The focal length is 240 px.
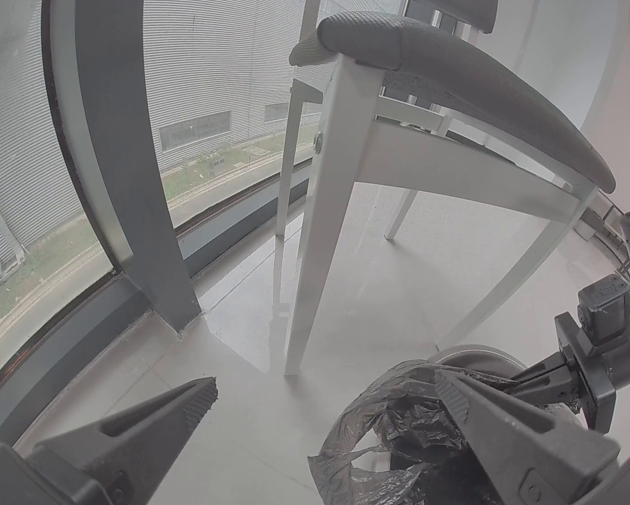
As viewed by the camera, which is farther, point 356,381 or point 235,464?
point 356,381

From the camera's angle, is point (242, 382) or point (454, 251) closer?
point (242, 382)

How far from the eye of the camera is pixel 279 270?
0.532 m

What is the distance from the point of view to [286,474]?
267mm

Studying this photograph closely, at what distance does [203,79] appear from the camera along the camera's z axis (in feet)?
1.217

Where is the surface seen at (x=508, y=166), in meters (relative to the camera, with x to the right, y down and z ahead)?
(0.168, -0.076, 0.161)

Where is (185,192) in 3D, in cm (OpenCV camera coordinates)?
(-28.1, -13.2, 46.3)

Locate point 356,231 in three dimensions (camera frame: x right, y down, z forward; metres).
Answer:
(0.123, -0.063, 0.688)

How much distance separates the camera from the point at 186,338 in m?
0.394

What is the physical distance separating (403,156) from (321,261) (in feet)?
0.352

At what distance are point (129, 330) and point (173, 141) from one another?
377 mm

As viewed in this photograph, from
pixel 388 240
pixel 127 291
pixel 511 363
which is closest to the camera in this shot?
pixel 511 363

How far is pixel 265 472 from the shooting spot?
0.868 ft

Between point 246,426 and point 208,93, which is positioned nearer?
point 246,426

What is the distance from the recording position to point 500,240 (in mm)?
873

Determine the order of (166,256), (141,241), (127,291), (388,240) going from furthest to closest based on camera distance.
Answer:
(388,240) → (127,291) → (166,256) → (141,241)

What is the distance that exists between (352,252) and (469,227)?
2.040ft

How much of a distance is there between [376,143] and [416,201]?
87.8 cm

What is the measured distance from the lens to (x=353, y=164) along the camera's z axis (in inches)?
5.69

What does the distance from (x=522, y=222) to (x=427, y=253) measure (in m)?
1.010

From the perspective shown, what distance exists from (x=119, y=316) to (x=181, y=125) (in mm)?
378

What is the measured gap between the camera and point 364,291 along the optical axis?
53.6cm

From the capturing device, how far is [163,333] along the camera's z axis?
390 millimetres
